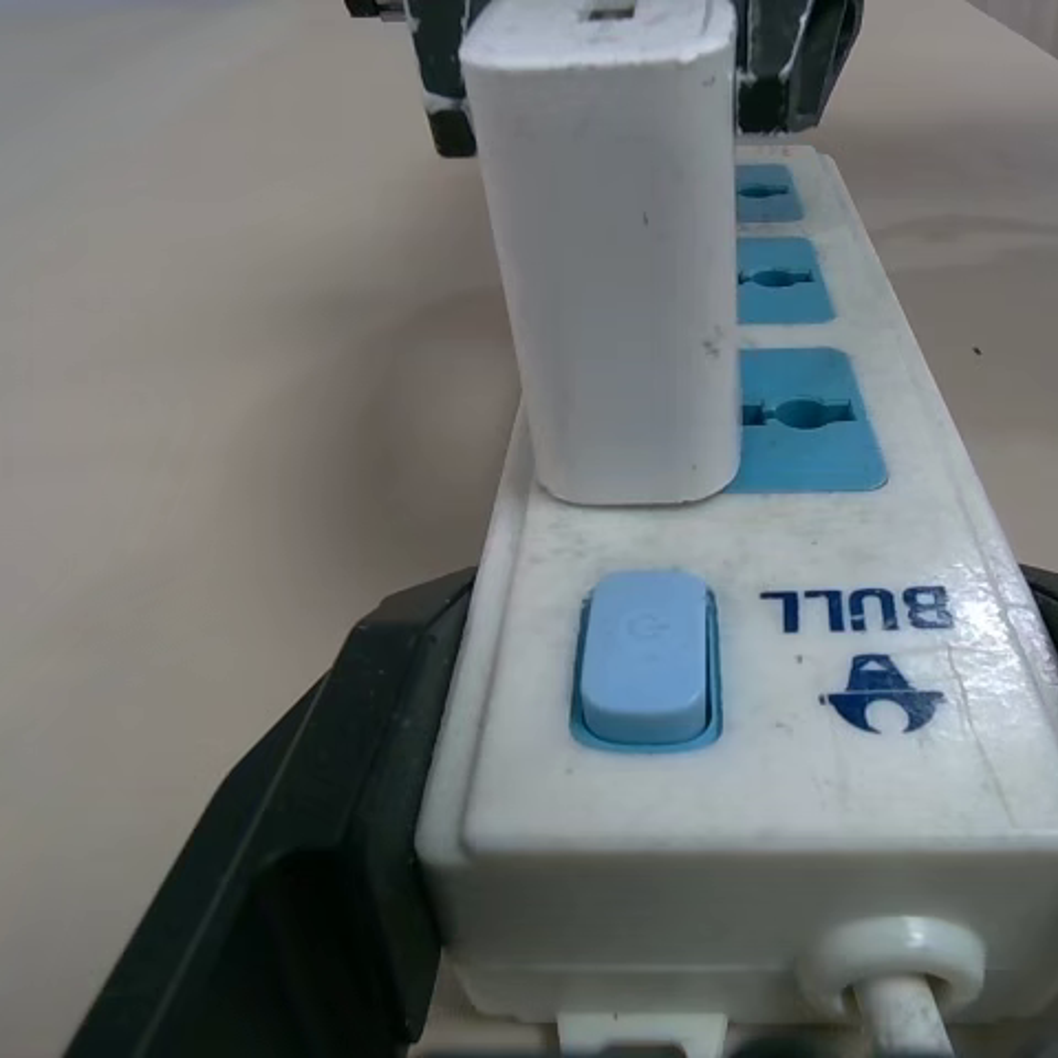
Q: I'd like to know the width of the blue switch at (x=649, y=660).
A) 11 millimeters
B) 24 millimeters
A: A
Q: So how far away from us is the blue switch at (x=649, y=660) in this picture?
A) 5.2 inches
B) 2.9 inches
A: B
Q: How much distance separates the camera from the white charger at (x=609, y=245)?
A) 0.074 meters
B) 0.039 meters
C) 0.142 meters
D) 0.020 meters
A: A
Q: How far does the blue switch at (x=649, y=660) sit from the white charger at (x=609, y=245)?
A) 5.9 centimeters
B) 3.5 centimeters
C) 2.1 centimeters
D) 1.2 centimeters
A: B
